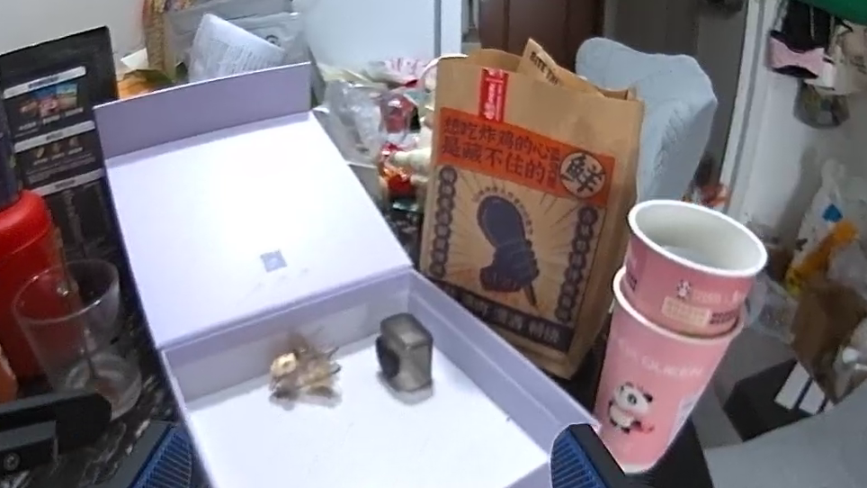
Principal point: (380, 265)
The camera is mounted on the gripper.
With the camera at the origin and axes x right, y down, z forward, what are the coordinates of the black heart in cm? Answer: (2.4, 5.8, 40.9)
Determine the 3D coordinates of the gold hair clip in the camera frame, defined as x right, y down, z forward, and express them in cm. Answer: (-5.1, 7.0, 41.5)
